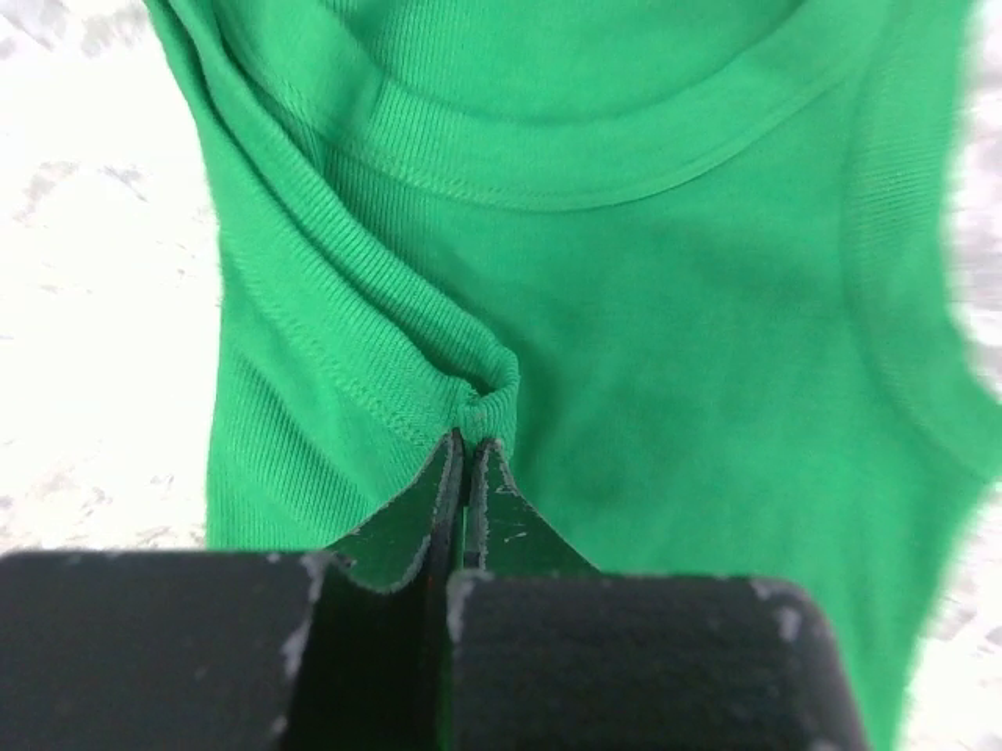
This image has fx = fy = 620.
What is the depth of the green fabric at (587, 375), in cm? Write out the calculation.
Physical size ≈ 23.8 cm
Edges: (218, 375), (971, 375)
Apparent size = 971 - 218 = 753 px
Distance = focal length × physical size / apparent size = 620 × 23.8 / 753 = 19.6 cm
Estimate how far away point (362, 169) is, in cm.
17.1
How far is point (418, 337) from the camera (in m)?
0.17
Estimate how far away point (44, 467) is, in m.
0.18
